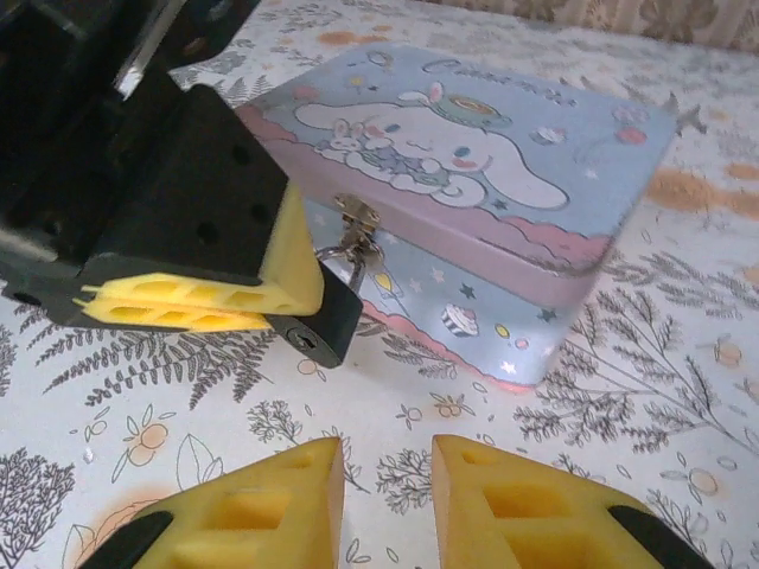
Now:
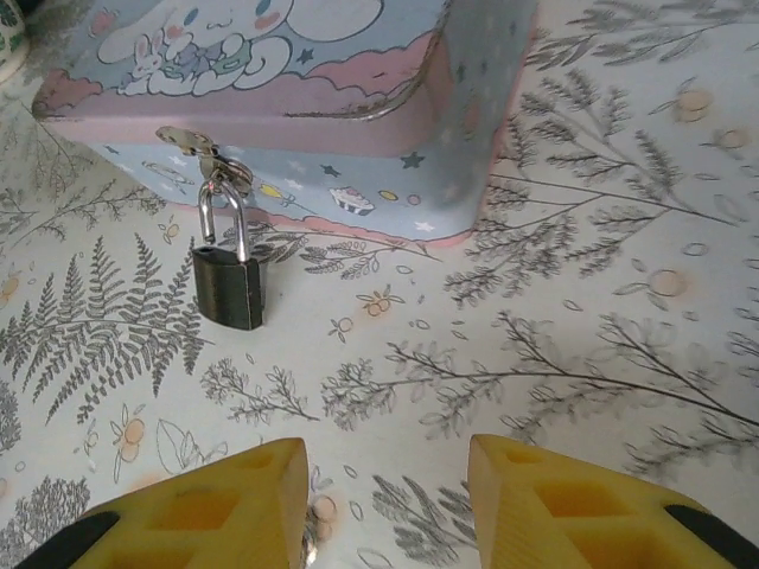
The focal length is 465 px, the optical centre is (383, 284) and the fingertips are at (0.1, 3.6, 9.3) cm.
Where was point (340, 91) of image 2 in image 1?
[531, 244]
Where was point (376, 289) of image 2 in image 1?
[450, 394]
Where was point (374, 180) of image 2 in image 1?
[501, 315]
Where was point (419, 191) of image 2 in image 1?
[531, 338]
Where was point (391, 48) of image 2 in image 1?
[575, 232]
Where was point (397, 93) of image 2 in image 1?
[580, 266]
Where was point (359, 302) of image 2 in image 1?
[432, 400]
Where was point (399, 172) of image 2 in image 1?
[530, 318]
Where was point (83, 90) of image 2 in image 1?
[276, 133]
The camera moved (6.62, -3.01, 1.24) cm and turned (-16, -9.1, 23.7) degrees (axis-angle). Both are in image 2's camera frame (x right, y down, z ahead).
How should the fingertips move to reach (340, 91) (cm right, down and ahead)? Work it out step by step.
Same point in image 1: (531, 244)
Lens distortion: small
Corrected for the turn = (531, 244) rotated by (16, 9.1, -23.7) degrees = (570, 18)
Shift in x = 570 - 340 = 230 px
Pixels from centre = 570 - 383 = 187 px
Depth = (focal length · move right - pixels from centre · move ahead) / shift = (465 · 6.62 - 187 · 1.24) / 230 = (3078.3 - 231.88) / 230 = 2846.42 / 230 = 12.4 cm
Right of the camera = (x - centre x) · depth / focal length = (340 - 383) · 12.4 / 465 = -1.1 cm
Down from the camera = (y - centre y) · depth / focal length = (91 - 284) · 12.4 / 465 = -5.1 cm
Offset = (right, down, depth) - fingertips = (-1.1, -5.1, 12.4) - (0.1, 3.6, 9.3) = (-1.2, -8.7, 3.1) cm
Between the fingers? no
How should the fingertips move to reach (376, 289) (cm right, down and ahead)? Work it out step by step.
Same point in image 1: (450, 394)
Lens distortion: small
Corrected for the turn = (450, 394) rotated by (16, 9.1, -23.7) degrees = (538, 215)
Shift in x = 538 - 376 = 162 px
Pixels from centre = 538 - 383 = 155 px
Depth = (focal length · move right - pixels from centre · move ahead) / shift = (465 · 6.62 - 155 · 1.24) / 162 = (3078.3 - 192.2) / 162 = 2886.1 / 162 = 17.8 cm
Right of the camera = (x - centre x) · depth / focal length = (376 - 383) · 17.8 / 465 = -0.3 cm
Down from the camera = (y - centre y) · depth / focal length = (289 - 284) · 17.8 / 465 = 0.2 cm
Offset = (right, down, depth) - fingertips = (-0.3, 0.2, 17.8) - (0.1, 3.6, 9.3) = (-0.4, -3.4, 8.5) cm
Between the fingers? no
